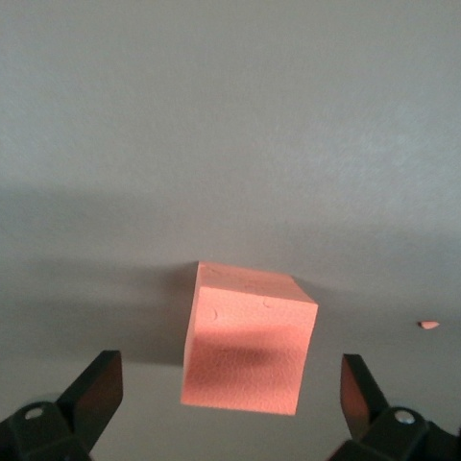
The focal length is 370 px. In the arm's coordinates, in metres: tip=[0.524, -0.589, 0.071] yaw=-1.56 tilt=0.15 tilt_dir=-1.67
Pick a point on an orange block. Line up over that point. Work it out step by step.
Orange block: at (251, 322)
Going straight down, the gripper lands at: (230, 362)
Gap right in the image ≈ 0.010 m
Gap up in the image ≈ 0.020 m
Image right, in the arm's axes = (cos(yaw), sin(yaw)) = (cos(-1.56), sin(-1.56)) = (0.011, -1.000)
Image up, in the arm's axes = (-sin(yaw), cos(yaw)) = (1.000, 0.011)
Move = gap right × image right + gap up × image up = 0.010 × (0.011, -1.000) + 0.020 × (1.000, 0.011) = (0.020, -0.010) m
Goal = tip + move = (0.524, -0.589) + (0.020, -0.010) = (0.544, -0.599) m
Length of the move = √(0.020² + (-0.010)²) = 0.022 m
Lined up before moving (within 0.02 m)? 0.022 ≥ 0.02, so no
